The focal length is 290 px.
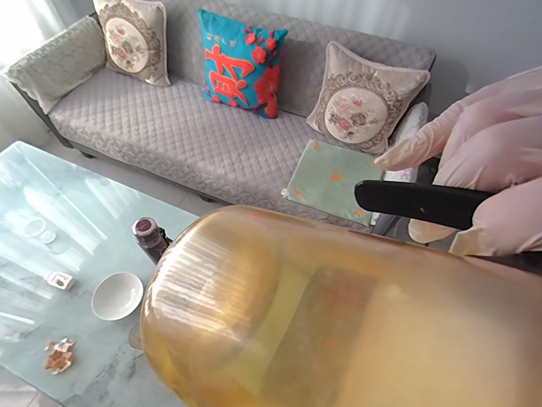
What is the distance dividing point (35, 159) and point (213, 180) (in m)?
1.349

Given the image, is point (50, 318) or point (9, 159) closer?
point (50, 318)

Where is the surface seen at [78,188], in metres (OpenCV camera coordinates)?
(-1.533, -0.119, 2.310)

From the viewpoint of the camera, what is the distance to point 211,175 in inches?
57.48

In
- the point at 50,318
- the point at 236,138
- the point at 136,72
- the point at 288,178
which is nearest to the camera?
the point at 50,318

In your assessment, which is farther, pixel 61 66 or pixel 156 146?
pixel 61 66

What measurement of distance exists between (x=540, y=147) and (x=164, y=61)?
6.415ft

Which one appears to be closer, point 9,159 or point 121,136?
point 121,136

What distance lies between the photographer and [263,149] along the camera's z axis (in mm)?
1517

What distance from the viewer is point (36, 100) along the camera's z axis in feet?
5.061

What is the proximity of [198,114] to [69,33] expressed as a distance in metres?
0.863

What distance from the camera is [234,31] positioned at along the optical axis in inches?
55.23

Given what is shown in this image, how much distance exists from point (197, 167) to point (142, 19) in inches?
33.75

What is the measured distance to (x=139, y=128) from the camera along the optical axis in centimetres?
156.5

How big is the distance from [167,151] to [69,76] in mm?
859

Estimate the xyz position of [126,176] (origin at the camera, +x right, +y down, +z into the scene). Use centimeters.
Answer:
(-93.8, -17.3, 188.1)

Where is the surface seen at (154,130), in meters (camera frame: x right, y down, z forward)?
(-0.626, -0.395, 1.565)

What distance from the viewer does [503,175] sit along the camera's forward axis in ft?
0.323

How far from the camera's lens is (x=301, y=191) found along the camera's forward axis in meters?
1.343

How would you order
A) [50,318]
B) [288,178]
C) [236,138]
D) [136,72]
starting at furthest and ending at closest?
[136,72] > [236,138] > [288,178] > [50,318]

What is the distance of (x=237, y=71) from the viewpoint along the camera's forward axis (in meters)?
1.456

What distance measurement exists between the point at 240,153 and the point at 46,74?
3.793 ft

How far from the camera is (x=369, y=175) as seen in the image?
1.467 m
